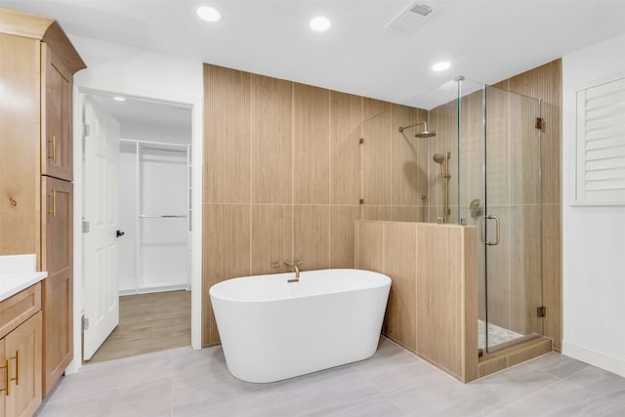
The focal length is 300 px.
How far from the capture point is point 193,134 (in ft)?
8.48

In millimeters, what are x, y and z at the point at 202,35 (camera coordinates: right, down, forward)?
(-802, -1262, 2191)

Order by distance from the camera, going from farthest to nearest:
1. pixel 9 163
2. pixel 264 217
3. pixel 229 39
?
pixel 264 217 → pixel 229 39 → pixel 9 163

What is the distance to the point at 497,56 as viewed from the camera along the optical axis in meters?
2.48

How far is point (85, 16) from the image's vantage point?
1.97m

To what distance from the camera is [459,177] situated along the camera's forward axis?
7.68 ft

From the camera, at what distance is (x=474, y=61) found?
258 cm

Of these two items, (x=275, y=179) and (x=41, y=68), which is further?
(x=275, y=179)

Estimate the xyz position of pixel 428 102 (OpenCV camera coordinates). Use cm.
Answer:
(102, -94, 266)

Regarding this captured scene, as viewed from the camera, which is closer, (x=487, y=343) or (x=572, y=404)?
(x=572, y=404)

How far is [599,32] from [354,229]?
2.43 m

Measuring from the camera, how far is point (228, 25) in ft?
6.80

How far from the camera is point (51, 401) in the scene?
1845 mm

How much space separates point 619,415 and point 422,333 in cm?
113

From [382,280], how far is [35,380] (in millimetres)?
2350

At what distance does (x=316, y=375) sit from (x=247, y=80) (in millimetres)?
2538

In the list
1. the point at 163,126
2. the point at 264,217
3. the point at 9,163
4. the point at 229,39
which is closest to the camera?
the point at 9,163

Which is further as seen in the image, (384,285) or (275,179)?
(275,179)

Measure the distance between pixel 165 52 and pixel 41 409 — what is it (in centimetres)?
259

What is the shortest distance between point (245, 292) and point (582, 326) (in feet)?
8.94

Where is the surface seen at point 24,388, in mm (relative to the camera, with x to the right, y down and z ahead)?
(-1461, 913, 1524)

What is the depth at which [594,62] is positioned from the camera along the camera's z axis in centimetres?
230

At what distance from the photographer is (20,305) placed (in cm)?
152
